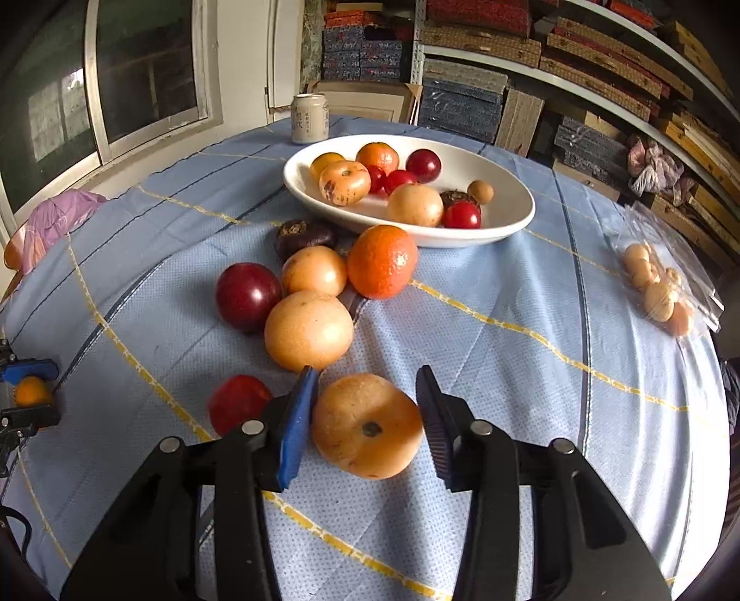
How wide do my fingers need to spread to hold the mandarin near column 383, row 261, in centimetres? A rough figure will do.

4

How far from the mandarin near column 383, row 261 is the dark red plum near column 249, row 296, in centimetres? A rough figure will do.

8

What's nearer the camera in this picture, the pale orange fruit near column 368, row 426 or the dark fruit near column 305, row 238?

pale orange fruit

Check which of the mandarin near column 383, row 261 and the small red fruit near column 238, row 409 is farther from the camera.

mandarin

